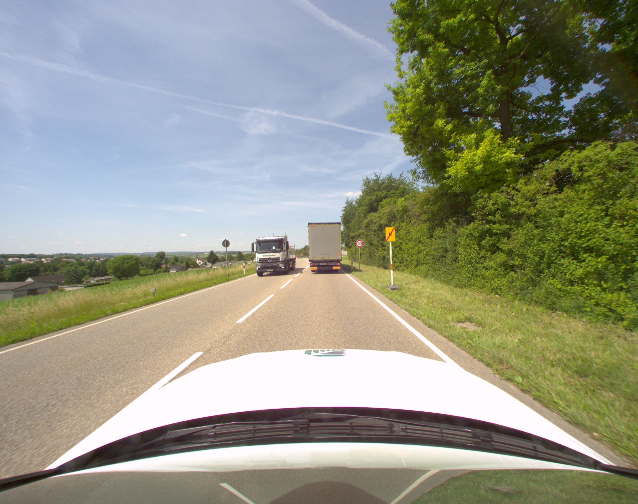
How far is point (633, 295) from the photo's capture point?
4.44 m

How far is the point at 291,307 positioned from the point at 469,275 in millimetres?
6646

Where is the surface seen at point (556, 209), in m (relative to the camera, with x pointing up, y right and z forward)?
(1.13, 6.43, 6.76)

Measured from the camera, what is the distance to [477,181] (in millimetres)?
9258

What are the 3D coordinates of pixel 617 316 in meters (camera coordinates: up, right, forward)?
(-1.17, 5.51, 4.60)

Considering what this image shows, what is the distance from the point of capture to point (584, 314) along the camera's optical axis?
479 centimetres

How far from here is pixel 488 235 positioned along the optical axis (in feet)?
28.5

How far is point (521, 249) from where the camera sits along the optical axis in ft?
22.9

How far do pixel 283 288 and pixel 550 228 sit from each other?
9.52m

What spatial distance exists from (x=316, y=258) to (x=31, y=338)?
14817 millimetres

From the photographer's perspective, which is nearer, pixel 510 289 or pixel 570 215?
pixel 570 215

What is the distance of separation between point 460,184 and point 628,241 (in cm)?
532

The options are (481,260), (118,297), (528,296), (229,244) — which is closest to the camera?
(528,296)

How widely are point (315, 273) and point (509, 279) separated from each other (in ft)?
46.5

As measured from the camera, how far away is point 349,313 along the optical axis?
258 inches

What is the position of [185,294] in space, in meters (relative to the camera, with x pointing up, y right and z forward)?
(-1.95, -6.20, 11.77)

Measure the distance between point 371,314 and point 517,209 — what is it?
5931 mm

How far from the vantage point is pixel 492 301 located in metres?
6.74

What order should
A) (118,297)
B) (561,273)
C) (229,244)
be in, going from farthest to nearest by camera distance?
(229,244), (118,297), (561,273)

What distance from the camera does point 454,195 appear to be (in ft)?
46.2

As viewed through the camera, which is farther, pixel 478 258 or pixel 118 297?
pixel 118 297

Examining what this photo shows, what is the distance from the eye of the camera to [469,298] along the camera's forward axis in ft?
23.9

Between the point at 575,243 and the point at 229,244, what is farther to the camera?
the point at 229,244
